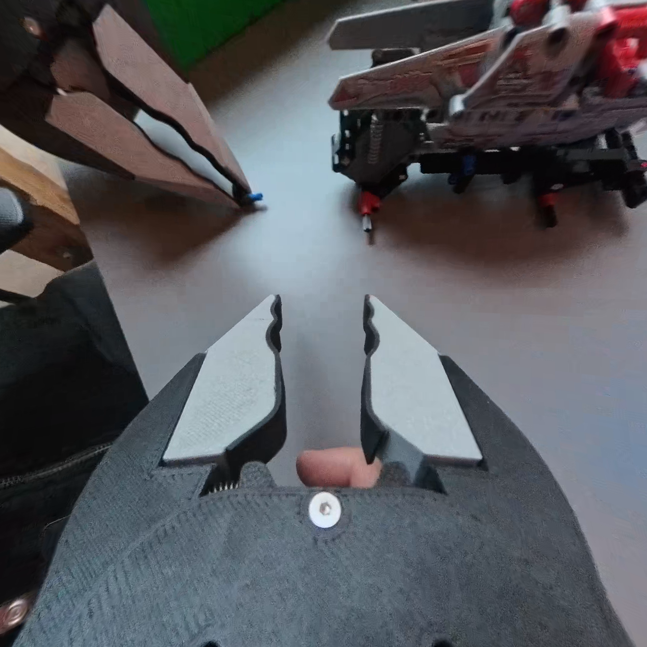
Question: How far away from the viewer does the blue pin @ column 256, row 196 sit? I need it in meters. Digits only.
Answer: 0.194

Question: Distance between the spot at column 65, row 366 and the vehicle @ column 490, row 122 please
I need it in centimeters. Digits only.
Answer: 31.4

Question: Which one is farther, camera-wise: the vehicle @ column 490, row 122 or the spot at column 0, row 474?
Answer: spot at column 0, row 474

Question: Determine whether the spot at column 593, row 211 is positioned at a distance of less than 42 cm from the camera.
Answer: Yes

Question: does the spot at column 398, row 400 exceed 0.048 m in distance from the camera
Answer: Yes

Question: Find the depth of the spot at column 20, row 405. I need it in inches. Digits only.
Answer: 7.0

